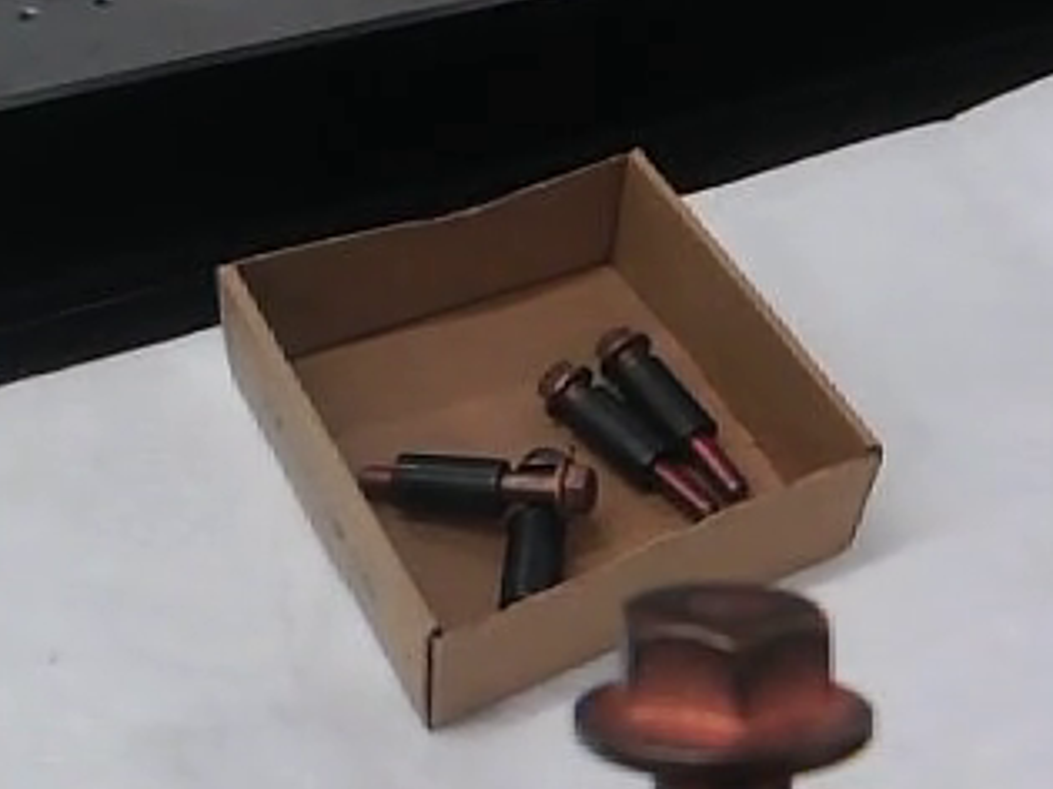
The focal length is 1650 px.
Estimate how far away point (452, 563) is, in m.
0.504
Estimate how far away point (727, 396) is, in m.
0.554
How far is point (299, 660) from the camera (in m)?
0.478
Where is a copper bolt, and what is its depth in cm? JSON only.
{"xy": [727, 703], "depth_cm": 10.5}
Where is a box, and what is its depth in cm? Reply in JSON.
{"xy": [409, 335], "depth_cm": 56.0}
